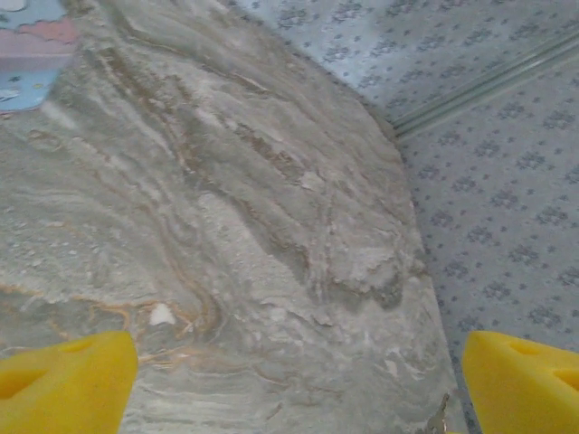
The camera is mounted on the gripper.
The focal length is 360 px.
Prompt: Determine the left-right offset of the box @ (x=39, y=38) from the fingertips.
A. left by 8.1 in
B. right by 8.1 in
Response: A

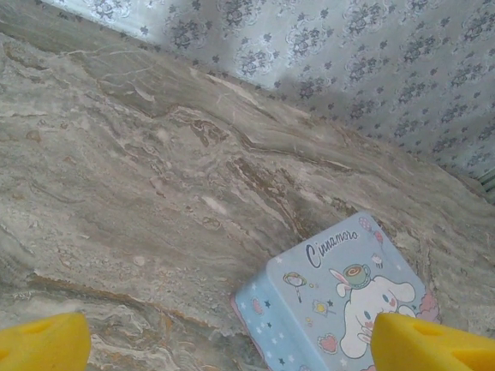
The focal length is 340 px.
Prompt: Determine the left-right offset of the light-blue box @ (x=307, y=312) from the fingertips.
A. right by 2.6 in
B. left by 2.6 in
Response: A

